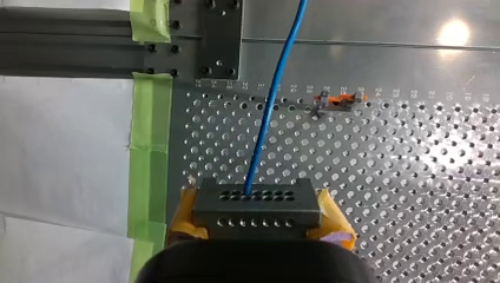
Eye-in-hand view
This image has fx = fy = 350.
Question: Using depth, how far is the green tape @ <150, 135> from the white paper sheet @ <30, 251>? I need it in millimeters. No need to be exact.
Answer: approximately 243 mm

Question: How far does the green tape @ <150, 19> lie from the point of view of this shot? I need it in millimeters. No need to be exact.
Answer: approximately 447 mm

